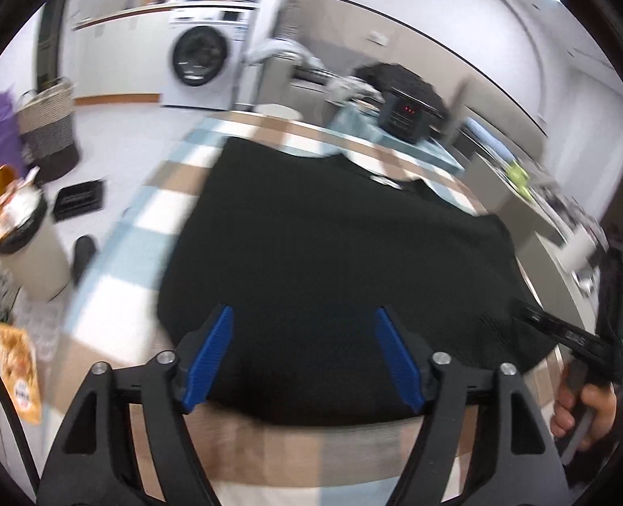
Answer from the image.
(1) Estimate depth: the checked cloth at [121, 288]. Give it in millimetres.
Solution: approx. 189 mm
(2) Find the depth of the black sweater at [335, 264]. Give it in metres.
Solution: approx. 0.276 m
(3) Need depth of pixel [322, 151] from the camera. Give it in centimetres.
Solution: approx. 51.3 cm
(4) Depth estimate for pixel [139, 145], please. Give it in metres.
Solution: approx. 1.239 m
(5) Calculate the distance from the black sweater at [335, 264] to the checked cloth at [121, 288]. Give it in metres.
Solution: approx. 0.228 m
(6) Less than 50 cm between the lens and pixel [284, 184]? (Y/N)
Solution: Y
